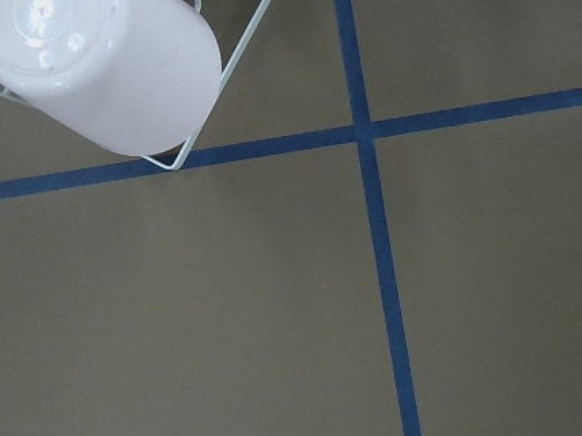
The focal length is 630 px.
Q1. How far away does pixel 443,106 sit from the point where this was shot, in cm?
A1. Approximately 36.2 centimeters.

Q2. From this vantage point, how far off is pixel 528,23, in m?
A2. 0.359 meters or so.

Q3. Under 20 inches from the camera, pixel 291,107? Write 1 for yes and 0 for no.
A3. 1

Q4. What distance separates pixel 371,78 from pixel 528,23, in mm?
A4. That's roughly 95 millimeters.

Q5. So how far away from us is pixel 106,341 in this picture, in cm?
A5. It's roughly 37.6 centimeters from the lens.

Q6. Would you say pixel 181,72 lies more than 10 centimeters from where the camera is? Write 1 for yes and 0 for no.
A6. 1

